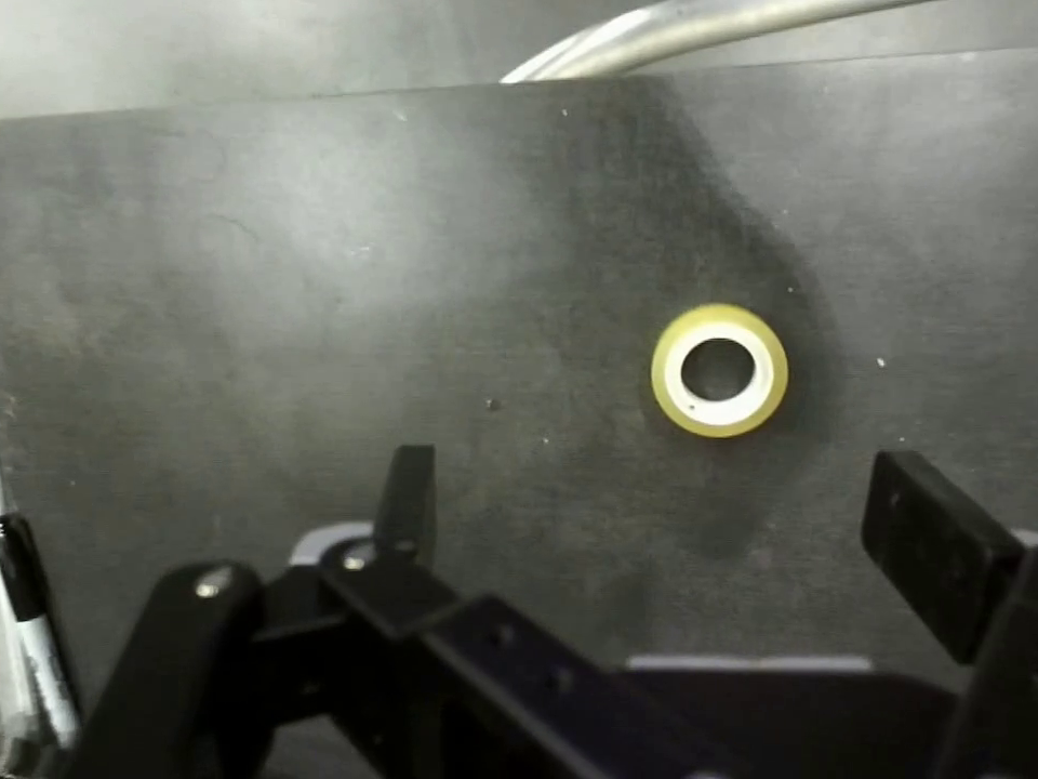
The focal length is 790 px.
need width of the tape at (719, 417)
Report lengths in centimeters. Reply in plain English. The true width of the tape at (719, 417) is 4.7 cm.
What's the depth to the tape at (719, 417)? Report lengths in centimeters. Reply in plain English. Seen from the camera, the tape at (719, 417) lies at a depth of 28.2 cm.
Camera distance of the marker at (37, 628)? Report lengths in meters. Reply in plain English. Along the camera's viewing axis, the marker at (37, 628) is 0.362 m out.
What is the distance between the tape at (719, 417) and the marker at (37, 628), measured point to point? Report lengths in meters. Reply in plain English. The real-world distance between the tape at (719, 417) and the marker at (37, 628) is approximately 0.317 m.
